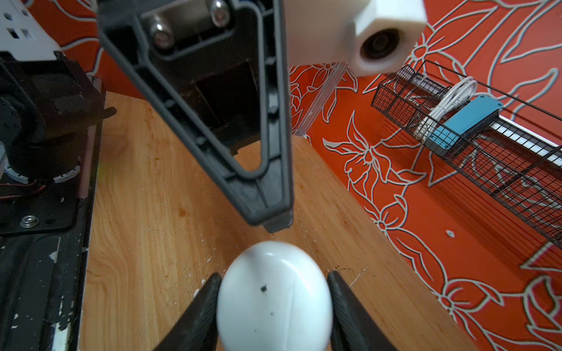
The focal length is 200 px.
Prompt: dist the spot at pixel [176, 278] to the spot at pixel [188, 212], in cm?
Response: About 10.7 centimetres

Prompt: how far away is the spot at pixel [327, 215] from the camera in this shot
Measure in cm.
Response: About 55.4 centimetres

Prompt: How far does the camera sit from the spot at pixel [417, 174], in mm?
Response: About 607 millimetres

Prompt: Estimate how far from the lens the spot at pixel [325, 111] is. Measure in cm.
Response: About 87.9 centimetres

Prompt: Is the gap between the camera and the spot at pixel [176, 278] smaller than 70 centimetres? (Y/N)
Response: Y

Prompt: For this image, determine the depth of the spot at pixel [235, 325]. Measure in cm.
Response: About 7.6 centimetres

